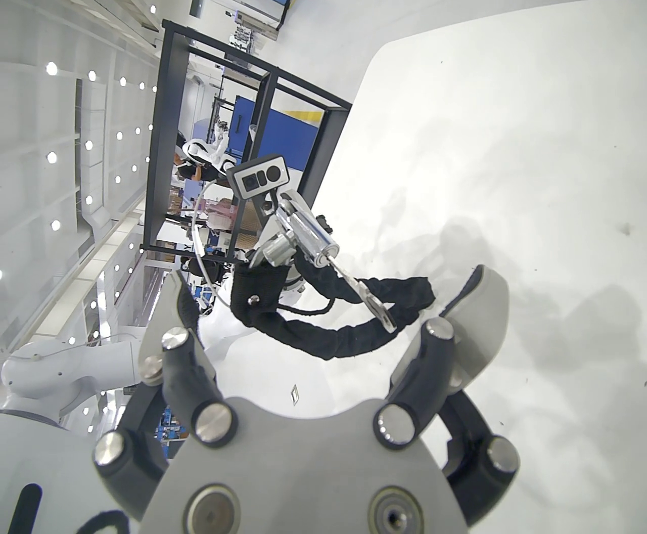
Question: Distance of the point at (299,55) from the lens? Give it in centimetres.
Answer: Maybe 335.9 centimetres.

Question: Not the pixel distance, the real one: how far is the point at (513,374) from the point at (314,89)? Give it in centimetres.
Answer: That's roughly 98.3 centimetres.

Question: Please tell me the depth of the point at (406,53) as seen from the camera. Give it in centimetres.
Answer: 39.0 centimetres from the camera.

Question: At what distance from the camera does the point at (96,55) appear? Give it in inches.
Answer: It's about 135.6 inches away.

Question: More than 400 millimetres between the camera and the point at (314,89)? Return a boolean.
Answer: true

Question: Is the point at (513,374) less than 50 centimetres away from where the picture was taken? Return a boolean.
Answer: true

